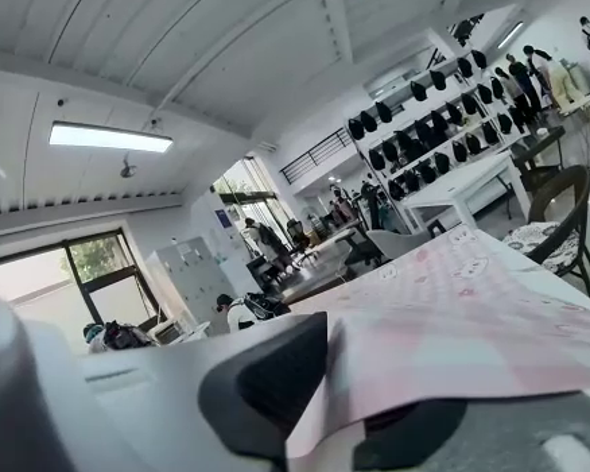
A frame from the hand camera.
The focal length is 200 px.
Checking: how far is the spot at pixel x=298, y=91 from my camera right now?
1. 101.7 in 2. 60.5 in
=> 1
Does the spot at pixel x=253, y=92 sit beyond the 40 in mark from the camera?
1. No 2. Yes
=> 2
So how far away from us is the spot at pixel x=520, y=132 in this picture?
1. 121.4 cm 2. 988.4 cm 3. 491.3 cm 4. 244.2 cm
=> 1
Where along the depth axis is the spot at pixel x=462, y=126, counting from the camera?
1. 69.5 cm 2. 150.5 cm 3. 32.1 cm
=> 2
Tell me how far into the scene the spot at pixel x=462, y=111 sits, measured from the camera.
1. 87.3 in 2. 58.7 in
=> 2
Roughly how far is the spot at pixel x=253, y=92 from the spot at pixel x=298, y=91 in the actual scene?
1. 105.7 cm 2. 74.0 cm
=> 2
